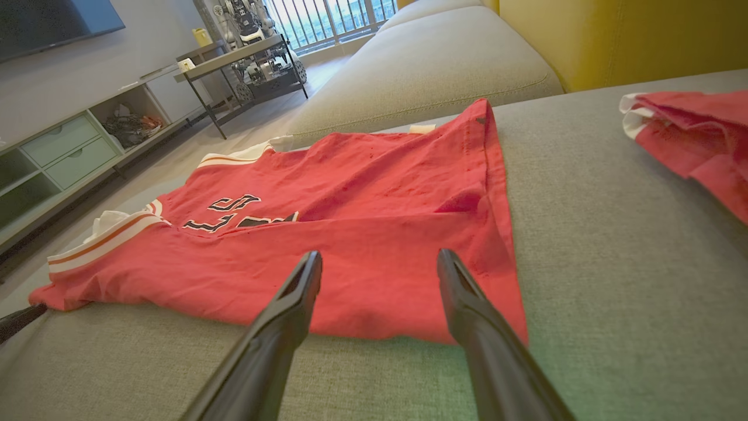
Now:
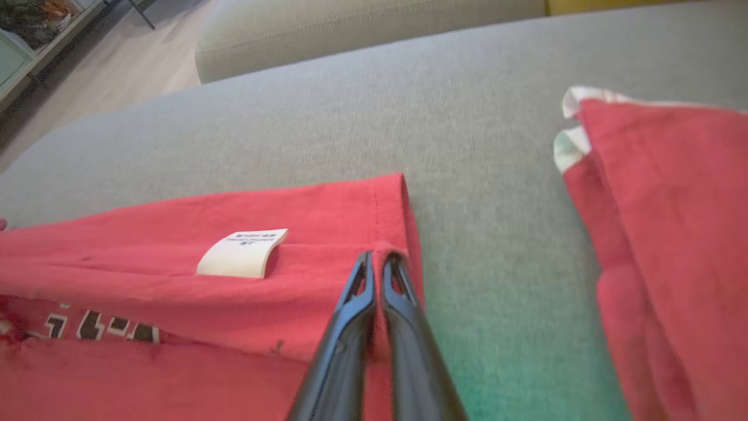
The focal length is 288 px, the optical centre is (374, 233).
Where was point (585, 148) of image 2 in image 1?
[649, 114]
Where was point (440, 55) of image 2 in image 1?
[507, 108]
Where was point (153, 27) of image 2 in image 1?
[225, 137]
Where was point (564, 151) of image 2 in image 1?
[631, 127]
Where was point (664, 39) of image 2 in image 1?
[676, 87]
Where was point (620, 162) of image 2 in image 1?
[678, 105]
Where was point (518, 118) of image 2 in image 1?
[584, 128]
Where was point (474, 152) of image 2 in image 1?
[557, 146]
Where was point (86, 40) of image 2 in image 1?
[166, 145]
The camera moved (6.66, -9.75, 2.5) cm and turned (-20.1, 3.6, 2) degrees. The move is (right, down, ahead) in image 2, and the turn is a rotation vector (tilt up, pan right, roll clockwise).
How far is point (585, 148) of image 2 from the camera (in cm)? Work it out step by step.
Same point in image 1: (649, 114)
Lens distortion: too large to triangulate
Depth by eye ≈ 11.6 cm
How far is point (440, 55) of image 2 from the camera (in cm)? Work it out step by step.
Same point in image 1: (507, 108)
Lens distortion: small
Corrected for the turn = (507, 108) rotated by (20.1, -3.6, -2) degrees = (510, -40)
Shift in y = -40 - 55 = -95 px
Pixels from centre = -40 - 233 = -273 px
Depth = (focal length * move down - pixels from centre * move ahead) / shift = (288 * (-9.75) - (-273) * 2.5) / (-95) = (-2808 - (-682.5)) / (-95) = -2125.5 / (-95) = 22.4 cm
